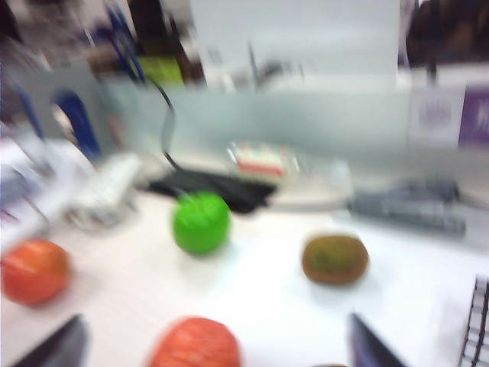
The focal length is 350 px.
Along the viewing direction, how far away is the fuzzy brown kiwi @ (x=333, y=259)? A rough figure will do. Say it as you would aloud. Thirty-five centimetres
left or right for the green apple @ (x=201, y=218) Left
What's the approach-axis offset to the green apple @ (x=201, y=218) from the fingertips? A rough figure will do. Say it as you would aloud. Twenty-seven centimetres
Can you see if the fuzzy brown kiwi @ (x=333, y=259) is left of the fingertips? No
